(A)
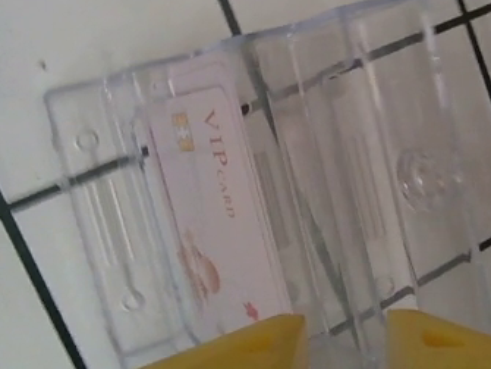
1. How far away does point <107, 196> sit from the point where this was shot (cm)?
22.1
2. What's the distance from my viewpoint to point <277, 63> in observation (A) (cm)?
22.8
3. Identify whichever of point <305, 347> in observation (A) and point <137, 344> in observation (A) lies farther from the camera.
point <137, 344> in observation (A)
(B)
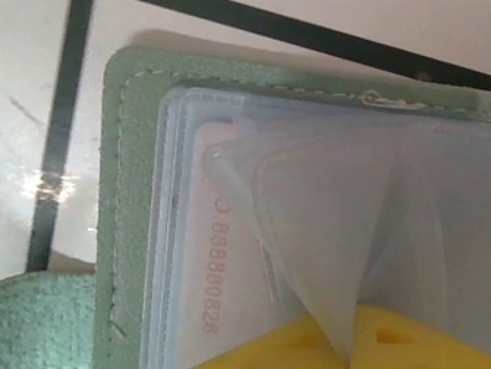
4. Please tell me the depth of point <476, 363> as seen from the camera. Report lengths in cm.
7.0
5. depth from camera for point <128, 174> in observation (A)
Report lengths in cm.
22.1
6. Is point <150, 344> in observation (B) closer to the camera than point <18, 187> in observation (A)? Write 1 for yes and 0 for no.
1
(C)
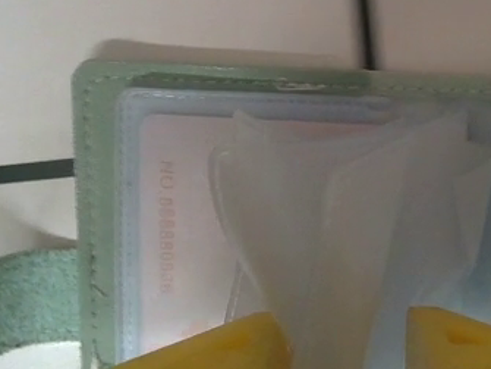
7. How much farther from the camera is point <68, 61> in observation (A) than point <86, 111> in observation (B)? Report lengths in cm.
11.4
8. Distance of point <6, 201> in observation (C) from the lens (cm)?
13.3
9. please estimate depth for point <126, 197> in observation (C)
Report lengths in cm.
12.0
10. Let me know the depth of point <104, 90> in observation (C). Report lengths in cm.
11.8
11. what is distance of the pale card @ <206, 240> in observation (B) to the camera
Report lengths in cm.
9.4
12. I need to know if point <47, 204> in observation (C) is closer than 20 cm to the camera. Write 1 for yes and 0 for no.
1
